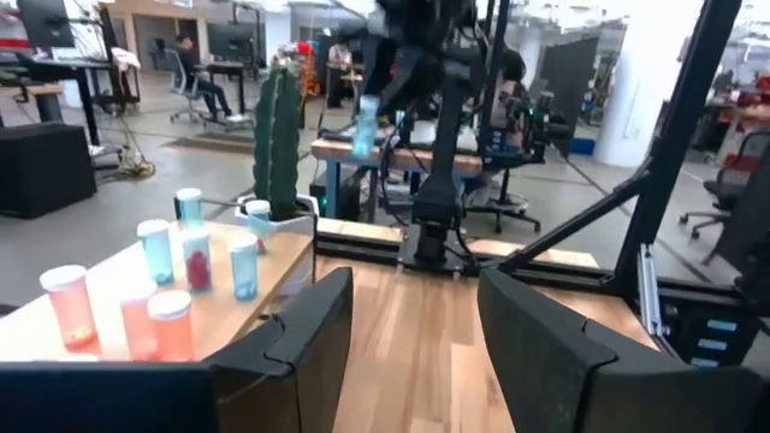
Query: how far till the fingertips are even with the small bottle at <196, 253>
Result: 24.6 centimeters
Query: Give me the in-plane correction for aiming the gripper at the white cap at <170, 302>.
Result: left by 16.2 centimeters, then down by 9.1 centimeters
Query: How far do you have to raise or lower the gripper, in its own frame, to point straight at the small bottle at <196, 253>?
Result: down by 10.4 centimeters
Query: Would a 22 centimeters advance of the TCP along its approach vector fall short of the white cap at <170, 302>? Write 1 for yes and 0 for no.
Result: 0
